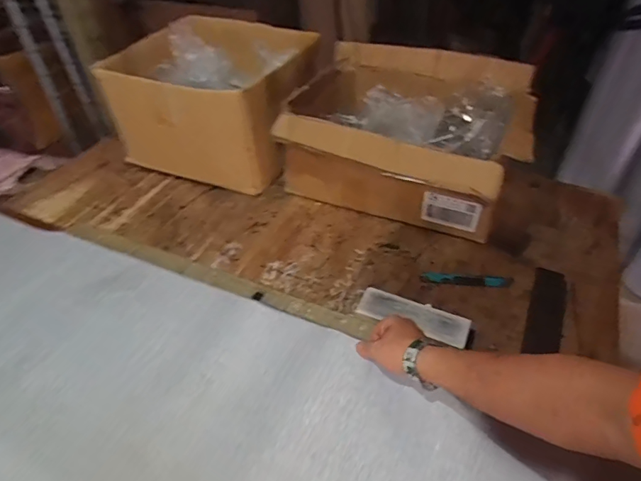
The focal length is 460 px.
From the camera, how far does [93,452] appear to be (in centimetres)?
60.6

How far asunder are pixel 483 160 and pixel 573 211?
0.33 meters

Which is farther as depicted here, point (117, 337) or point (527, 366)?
point (117, 337)

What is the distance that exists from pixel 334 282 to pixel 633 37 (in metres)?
1.16

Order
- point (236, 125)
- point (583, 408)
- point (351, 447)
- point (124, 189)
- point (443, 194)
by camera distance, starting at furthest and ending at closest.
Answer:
point (124, 189) > point (236, 125) > point (443, 194) > point (351, 447) > point (583, 408)

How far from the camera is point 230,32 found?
125.5 cm

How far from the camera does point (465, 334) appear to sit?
0.70m

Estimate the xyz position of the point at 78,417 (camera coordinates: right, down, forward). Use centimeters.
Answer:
(-32.4, 23.8, 64.3)

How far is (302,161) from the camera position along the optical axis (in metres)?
0.97

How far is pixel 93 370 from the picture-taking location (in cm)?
69.1

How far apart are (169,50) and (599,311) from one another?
1.04 m

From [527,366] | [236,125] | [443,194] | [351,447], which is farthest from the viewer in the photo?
[236,125]

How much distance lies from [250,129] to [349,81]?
30.8 cm

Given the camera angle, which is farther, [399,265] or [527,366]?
[399,265]

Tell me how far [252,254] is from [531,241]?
54.2cm

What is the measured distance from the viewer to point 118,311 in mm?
783

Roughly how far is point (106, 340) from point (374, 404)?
0.42m

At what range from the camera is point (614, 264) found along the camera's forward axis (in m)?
0.85

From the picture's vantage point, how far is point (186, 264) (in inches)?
33.59

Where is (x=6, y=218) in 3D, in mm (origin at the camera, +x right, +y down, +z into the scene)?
(-640, -46, 986)

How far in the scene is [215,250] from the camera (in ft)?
3.07

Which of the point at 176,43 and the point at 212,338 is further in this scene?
the point at 176,43

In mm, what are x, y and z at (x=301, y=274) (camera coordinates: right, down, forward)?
(-33, 63, 848)
